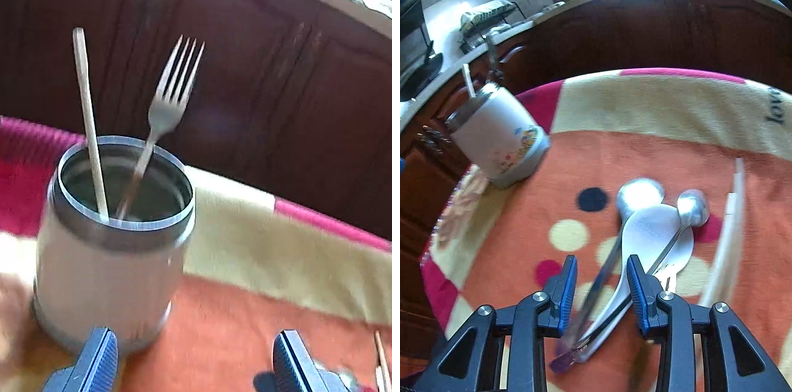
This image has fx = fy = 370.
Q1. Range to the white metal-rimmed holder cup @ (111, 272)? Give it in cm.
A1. 19 cm

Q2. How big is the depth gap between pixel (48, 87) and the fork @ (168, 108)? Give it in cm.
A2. 78 cm

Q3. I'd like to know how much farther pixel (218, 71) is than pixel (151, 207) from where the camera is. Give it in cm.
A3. 72 cm

